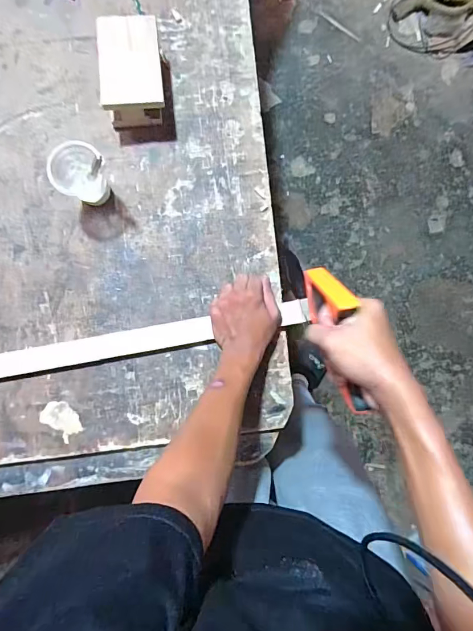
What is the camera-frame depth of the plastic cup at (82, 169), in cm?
56.4
